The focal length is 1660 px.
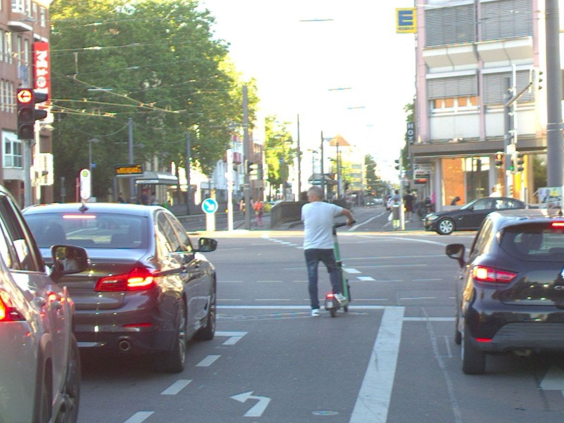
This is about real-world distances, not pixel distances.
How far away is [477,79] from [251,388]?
59025 millimetres

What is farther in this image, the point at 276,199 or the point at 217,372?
the point at 276,199

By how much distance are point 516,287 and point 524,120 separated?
52.9 metres

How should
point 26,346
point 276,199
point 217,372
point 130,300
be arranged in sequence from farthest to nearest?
point 276,199
point 217,372
point 130,300
point 26,346

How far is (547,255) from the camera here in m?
14.1

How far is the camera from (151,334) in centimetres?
1360

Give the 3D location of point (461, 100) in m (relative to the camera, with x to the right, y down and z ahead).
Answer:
(7.90, -4.86, 72.77)

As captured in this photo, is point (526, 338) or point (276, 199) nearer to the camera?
point (526, 338)

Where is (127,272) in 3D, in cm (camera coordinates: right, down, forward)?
(-126, 50, 1362)

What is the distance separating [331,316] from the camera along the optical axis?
67.2 feet

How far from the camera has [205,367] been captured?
1531 centimetres

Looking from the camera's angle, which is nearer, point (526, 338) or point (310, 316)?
point (526, 338)

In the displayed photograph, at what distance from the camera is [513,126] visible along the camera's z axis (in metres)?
70.3

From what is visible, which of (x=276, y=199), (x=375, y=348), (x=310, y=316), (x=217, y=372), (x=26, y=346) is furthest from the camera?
(x=276, y=199)

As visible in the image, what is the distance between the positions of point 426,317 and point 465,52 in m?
52.2

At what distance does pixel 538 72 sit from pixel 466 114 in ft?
15.2

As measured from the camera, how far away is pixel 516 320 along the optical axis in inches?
539

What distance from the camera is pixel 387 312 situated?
72.3 ft

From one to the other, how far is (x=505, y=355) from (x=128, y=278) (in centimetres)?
321

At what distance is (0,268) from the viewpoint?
23.5 ft

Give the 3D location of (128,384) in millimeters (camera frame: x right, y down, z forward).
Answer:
(-1292, 1447, 13984)

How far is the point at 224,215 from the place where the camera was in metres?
67.3

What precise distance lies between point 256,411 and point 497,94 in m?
59.6
